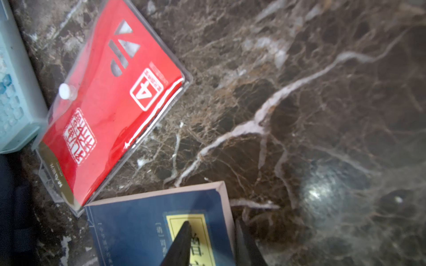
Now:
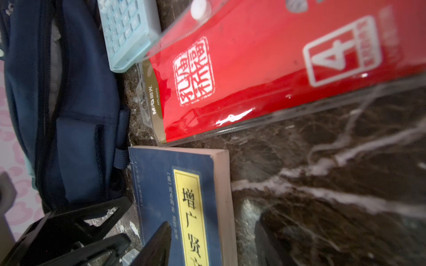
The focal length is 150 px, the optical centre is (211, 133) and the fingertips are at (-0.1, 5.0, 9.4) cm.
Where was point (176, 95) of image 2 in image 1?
[72, 159]
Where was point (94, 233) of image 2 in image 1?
out of view
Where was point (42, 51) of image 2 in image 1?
out of view
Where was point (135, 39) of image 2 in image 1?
[20, 127]
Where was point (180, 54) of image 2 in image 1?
[66, 126]
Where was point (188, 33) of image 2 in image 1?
[64, 110]
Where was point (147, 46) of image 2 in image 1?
[36, 130]
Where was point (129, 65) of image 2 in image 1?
[20, 145]
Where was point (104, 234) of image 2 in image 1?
out of view
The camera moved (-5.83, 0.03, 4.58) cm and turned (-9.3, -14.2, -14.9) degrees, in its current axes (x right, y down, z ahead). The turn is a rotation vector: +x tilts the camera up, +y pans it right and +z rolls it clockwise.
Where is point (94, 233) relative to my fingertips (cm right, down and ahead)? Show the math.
Match in image 1: out of view, so can't triangulate
Estimated depth ≈ 19.1 cm
Right of the camera ≈ -15.0 cm
Down from the camera ≈ 12.1 cm
Offset = (right, down, depth) − fingertips = (-15.0, 12.1, 19.1) − (-0.1, 5.0, 9.4) = (-14.9, 7.1, 9.7) cm
Between the fingers? no
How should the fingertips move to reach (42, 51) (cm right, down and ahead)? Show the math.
Match in image 1: out of view, so can't triangulate
Estimated depth ≈ 14.3 cm
Right of the camera ≈ -16.2 cm
Down from the camera ≈ -7.4 cm
Offset = (right, down, depth) − fingertips = (-16.2, -7.4, 14.3) − (-0.1, 5.0, 9.4) = (-16.1, -12.4, 4.9) cm
Between the fingers? no
